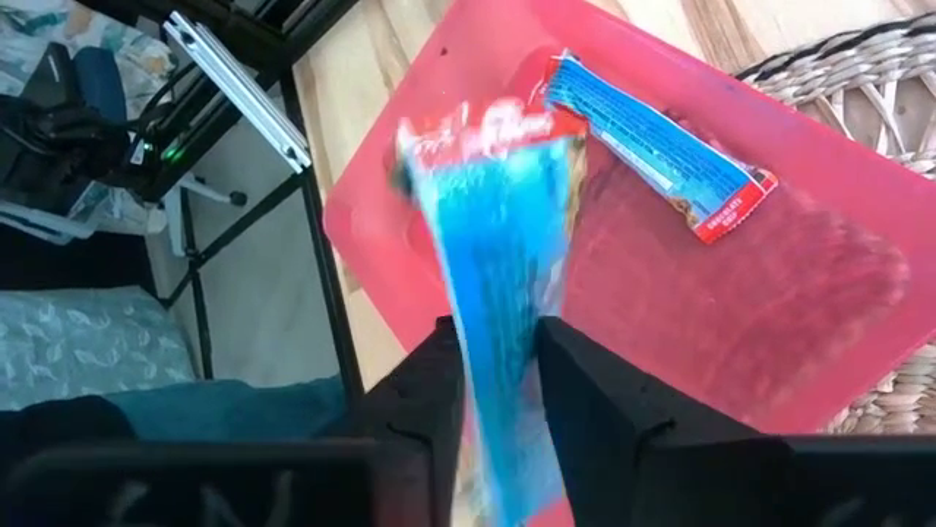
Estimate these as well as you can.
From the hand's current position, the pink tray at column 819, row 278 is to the right.
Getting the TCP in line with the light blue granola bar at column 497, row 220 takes 0 centimetres to the left and 3 centimetres up.
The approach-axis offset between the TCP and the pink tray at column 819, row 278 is 10 centimetres.
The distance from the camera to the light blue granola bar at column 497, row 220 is 9 centimetres.
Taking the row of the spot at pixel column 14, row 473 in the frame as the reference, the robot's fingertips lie above it.
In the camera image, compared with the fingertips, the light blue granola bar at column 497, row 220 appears higher.
